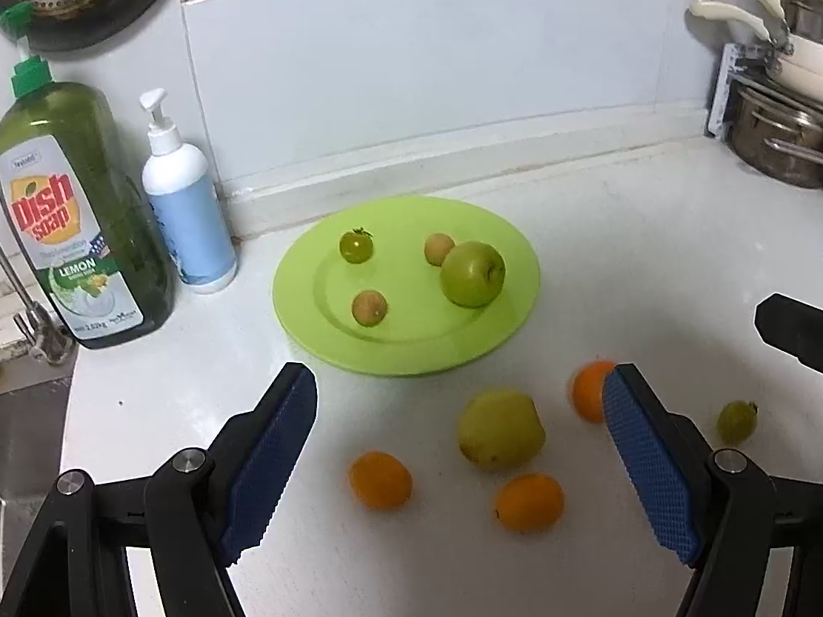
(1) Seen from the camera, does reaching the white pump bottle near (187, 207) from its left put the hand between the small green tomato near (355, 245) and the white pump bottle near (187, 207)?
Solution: No.
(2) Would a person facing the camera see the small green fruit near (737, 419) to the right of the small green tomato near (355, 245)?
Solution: No.
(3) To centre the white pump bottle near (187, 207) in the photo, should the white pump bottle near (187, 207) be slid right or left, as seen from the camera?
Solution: Right.
